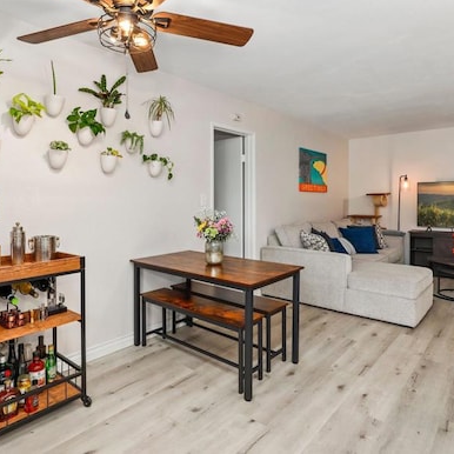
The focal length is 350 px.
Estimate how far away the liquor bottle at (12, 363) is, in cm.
210.7
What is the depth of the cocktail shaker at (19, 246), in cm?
206.6
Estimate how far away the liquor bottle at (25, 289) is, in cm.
216.2
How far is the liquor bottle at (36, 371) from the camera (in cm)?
205.3
